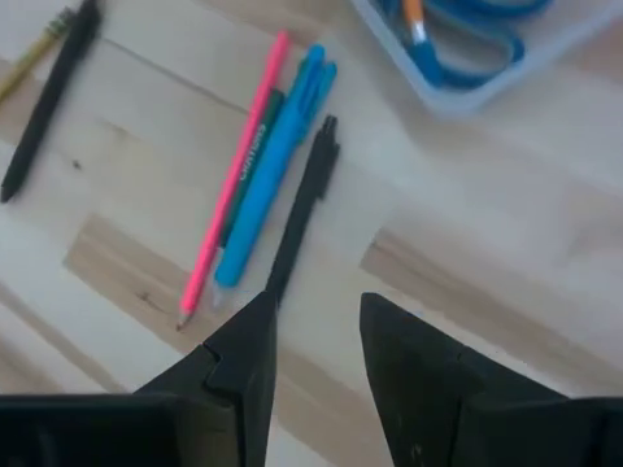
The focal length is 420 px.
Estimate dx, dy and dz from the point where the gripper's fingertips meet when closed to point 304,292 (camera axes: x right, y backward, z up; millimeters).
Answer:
(-6, -107, -11)

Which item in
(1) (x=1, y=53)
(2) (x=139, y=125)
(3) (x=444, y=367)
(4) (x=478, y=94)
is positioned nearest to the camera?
(3) (x=444, y=367)

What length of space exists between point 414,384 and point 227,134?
18.8 cm

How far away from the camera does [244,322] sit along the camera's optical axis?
84 mm

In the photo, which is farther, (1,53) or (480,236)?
(1,53)

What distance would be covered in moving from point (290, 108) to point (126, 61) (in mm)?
113

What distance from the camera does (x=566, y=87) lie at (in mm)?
206

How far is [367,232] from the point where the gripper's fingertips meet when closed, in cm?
11.0

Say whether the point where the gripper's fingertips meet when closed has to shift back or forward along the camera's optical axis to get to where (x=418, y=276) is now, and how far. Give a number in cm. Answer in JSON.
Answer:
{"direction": "forward", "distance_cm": 9.9}

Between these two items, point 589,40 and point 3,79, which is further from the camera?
point 3,79

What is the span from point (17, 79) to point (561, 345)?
0.344 m

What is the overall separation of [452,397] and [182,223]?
0.195 metres

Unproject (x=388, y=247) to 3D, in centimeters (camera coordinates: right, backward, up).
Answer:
(3.8, -21.2, -0.7)

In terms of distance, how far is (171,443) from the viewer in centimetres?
3.5

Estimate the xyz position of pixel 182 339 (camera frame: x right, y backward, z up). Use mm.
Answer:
(-70, -225, -58)

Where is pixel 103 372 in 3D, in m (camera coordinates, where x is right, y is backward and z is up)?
(-0.119, -0.231, -0.080)

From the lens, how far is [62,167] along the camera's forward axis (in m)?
0.248

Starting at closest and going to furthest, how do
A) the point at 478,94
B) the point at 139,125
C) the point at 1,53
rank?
the point at 478,94 < the point at 139,125 < the point at 1,53

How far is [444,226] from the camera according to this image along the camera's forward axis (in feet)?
0.685

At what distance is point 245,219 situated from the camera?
21.5 centimetres

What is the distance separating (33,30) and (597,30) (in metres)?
0.323

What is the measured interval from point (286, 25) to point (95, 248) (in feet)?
0.550

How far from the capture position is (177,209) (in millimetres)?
233

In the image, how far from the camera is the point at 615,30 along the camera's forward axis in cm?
20.5

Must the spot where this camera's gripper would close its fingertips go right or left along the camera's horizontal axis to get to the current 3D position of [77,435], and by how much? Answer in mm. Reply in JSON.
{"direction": "left", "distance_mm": 22}

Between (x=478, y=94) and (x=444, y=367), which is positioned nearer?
(x=444, y=367)

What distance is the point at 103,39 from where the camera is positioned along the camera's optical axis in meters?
0.252
